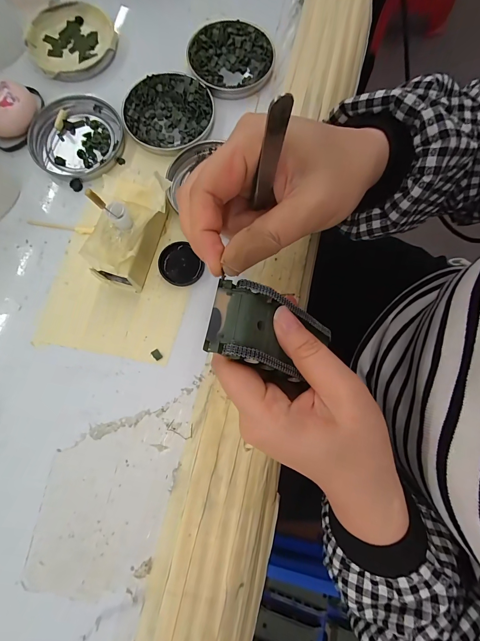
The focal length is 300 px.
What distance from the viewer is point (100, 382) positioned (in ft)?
0.737

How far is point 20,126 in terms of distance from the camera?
0.846 ft

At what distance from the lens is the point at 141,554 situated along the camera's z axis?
0.666 ft

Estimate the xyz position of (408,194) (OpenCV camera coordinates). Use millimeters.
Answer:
(109, -82, 194)

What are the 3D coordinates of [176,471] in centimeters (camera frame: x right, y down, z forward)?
(-4.6, 11.0, 21.3)

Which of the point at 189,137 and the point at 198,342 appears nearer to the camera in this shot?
the point at 198,342

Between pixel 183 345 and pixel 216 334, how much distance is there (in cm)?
8.3

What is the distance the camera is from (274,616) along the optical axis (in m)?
0.383

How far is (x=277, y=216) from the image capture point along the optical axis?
0.517 feet

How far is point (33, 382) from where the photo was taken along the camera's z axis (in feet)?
0.737

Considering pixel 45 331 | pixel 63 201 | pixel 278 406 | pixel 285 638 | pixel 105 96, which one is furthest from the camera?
pixel 285 638

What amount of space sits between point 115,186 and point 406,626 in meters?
0.345

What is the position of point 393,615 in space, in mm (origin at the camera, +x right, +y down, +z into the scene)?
(97, 186, 183)

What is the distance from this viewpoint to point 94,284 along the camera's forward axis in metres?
0.239

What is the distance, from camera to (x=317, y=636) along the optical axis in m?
0.388

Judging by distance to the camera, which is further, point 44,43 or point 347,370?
point 44,43

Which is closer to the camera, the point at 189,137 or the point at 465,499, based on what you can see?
the point at 465,499

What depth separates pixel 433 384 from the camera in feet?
0.702

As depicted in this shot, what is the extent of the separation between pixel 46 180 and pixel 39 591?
0.313 metres

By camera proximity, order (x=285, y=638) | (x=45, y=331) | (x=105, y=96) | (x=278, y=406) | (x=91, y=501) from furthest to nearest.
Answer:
(x=285, y=638) → (x=105, y=96) → (x=45, y=331) → (x=91, y=501) → (x=278, y=406)

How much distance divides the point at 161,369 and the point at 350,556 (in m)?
0.182

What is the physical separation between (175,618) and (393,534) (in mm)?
150

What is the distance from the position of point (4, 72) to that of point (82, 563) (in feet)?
1.371
